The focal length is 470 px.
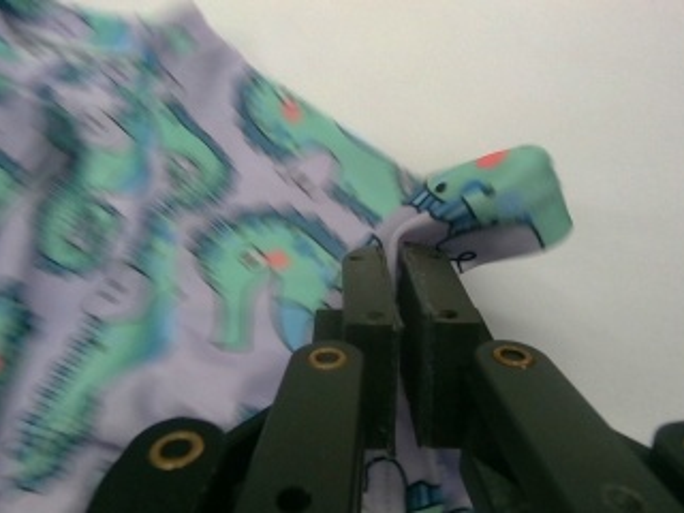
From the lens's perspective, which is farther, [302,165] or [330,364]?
[302,165]

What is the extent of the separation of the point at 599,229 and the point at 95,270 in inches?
7.49

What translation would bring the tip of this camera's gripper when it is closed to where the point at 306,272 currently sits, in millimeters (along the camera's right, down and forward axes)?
(-23, 0, 60)

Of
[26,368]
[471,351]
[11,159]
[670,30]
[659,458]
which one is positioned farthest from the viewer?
[670,30]

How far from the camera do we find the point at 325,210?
0.610 ft

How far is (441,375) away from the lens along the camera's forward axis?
0.079 meters

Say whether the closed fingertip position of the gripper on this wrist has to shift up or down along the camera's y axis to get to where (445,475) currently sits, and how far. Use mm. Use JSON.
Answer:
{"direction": "down", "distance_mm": 39}

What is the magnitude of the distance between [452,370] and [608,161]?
0.488 ft

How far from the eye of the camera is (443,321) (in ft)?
0.260

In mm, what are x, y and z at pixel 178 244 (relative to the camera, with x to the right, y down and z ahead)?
(-63, -5, 181)

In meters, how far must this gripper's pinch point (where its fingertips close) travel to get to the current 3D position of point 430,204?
0.030

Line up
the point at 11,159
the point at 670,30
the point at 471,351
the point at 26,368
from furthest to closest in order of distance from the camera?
the point at 670,30 > the point at 11,159 > the point at 26,368 > the point at 471,351

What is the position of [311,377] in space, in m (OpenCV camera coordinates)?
(-0.005, 0.018, 0.069)

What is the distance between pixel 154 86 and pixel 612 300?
0.206 meters

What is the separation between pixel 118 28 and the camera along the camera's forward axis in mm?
254

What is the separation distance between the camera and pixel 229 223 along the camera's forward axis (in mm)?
186

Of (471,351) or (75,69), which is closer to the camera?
(471,351)

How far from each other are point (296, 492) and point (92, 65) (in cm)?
25.9

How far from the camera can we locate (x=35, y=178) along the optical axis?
0.192 m

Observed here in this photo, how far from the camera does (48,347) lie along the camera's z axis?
167 mm

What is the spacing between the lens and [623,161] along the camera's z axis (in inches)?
7.23

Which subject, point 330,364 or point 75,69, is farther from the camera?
point 75,69

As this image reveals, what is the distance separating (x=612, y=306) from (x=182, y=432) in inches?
5.70

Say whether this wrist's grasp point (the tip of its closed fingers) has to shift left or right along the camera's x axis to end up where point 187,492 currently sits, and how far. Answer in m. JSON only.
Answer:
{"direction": "left", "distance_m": 0.028}

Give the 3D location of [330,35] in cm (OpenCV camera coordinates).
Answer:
(-0.6, -11.6, 24.3)

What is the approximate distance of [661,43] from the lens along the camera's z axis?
0.217 meters
